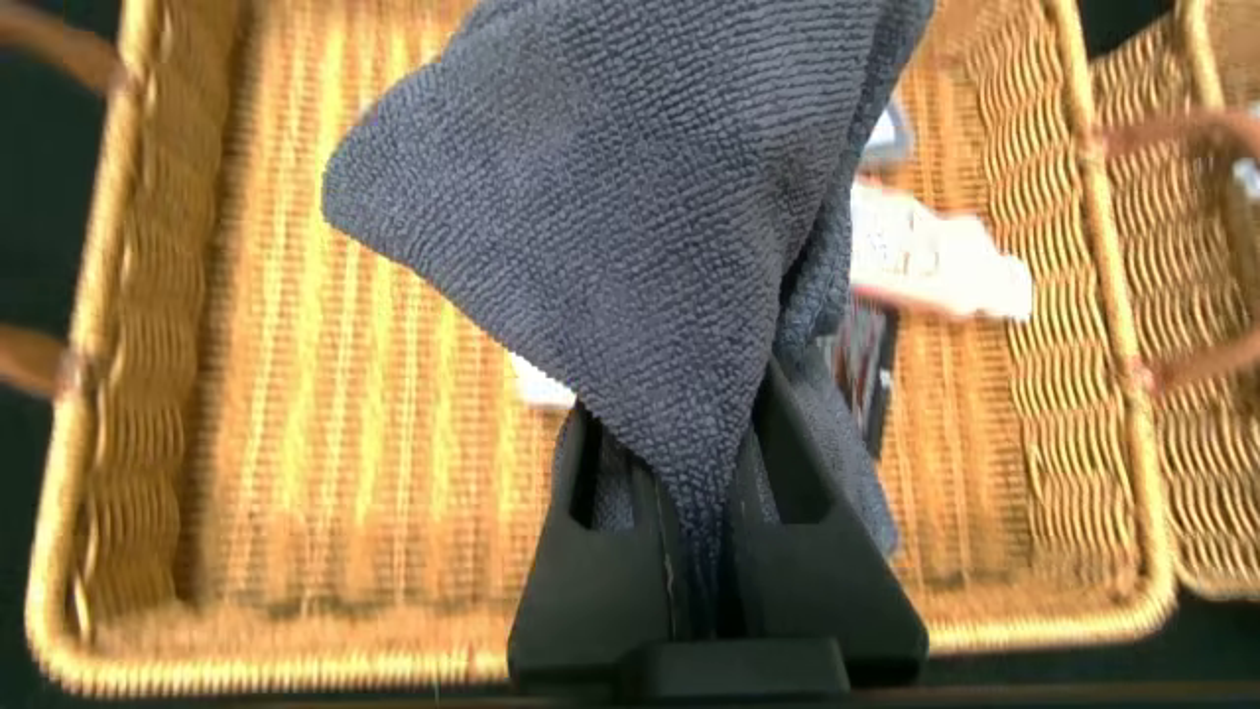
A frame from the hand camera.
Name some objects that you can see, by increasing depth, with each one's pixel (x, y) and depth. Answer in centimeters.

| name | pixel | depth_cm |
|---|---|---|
| wicker basket | [278, 459] | 26.4 |
| white object | [902, 253] | 29.0 |
| black plastic object | [861, 355] | 29.5 |
| wicker basket | [1186, 233] | 30.6 |
| white object | [884, 134] | 32.0 |

